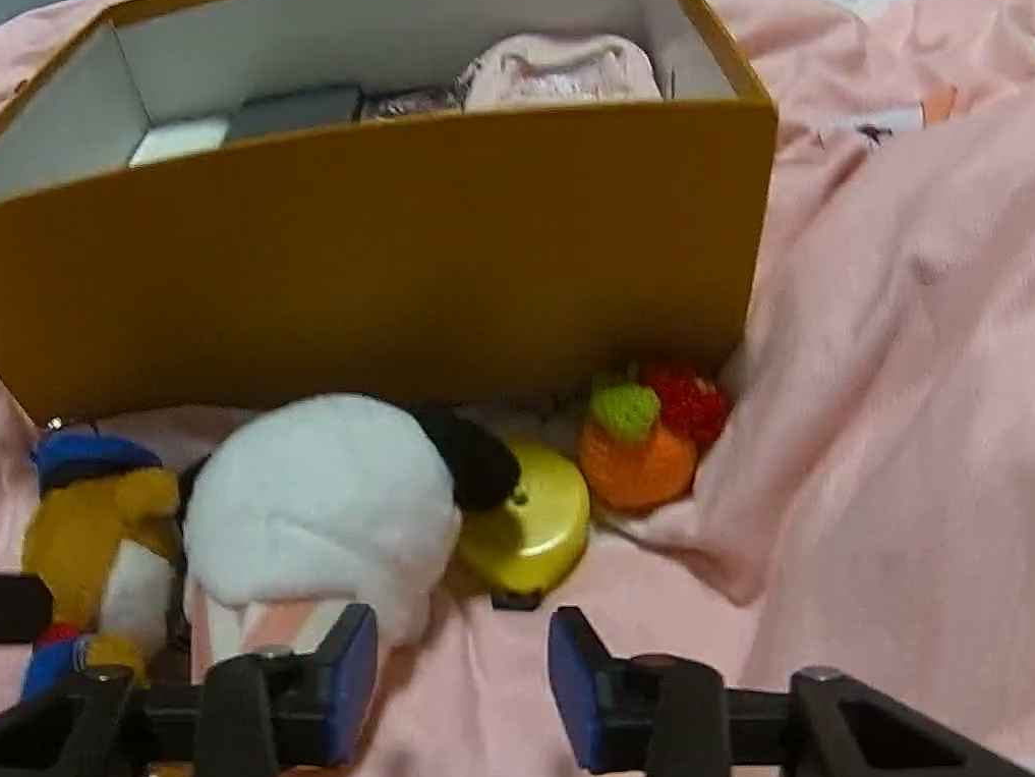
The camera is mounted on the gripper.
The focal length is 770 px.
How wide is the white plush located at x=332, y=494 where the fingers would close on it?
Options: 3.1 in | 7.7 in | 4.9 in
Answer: 3.1 in
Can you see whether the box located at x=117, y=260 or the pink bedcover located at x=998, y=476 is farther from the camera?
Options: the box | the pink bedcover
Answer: the box
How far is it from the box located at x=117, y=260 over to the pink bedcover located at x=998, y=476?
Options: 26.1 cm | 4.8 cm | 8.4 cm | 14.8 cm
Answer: 26.1 cm
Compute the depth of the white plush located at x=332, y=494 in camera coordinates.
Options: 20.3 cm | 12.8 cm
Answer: 20.3 cm
